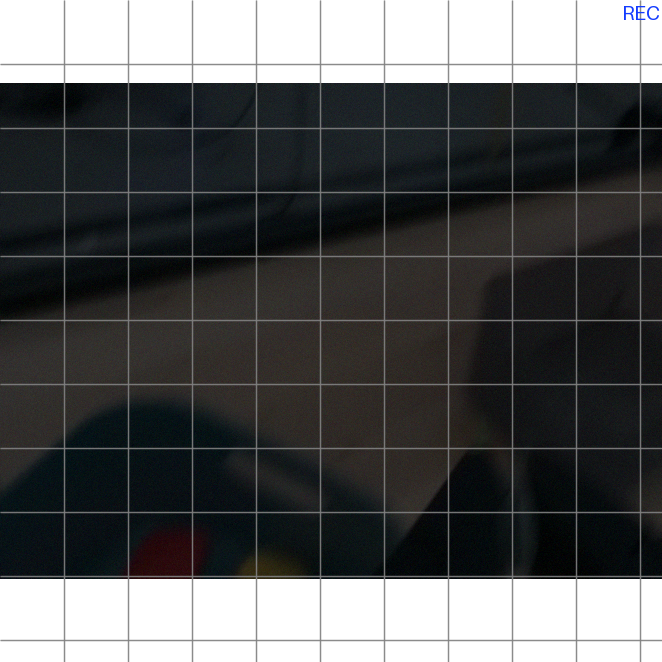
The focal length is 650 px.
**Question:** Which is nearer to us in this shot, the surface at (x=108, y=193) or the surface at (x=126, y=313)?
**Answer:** The surface at (x=126, y=313)

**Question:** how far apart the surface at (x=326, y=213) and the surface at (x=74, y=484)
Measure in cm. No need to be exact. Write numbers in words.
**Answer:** Twenty-eight centimetres

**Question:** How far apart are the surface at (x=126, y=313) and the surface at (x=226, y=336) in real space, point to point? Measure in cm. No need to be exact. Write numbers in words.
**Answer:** Six centimetres

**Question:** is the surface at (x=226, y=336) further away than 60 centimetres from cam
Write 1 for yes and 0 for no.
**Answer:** 0

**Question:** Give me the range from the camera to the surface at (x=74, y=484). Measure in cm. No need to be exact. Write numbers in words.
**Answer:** Twenty-seven centimetres

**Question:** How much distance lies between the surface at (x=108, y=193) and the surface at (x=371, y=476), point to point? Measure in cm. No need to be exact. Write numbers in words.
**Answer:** One hundred sixty-five centimetres

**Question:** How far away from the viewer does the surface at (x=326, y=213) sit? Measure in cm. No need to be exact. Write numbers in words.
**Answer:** Forty-eight centimetres

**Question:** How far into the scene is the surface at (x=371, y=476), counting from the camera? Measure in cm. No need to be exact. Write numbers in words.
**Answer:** Thirty-five centimetres

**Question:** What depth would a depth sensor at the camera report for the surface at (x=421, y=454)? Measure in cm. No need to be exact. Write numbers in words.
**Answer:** Thirty-seven centimetres

